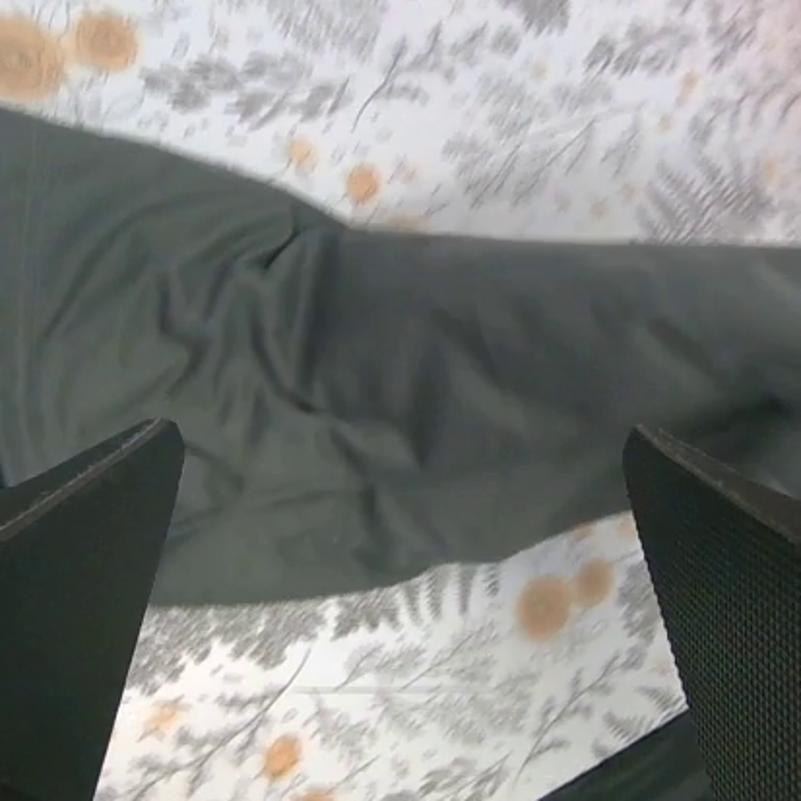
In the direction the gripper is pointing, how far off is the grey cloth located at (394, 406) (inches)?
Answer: 5.4 inches
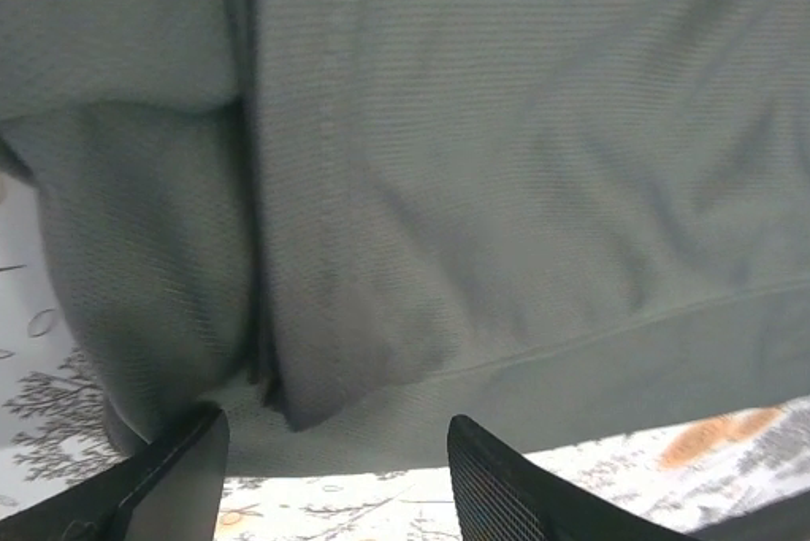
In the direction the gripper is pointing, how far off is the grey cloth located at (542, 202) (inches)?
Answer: 1.6 inches
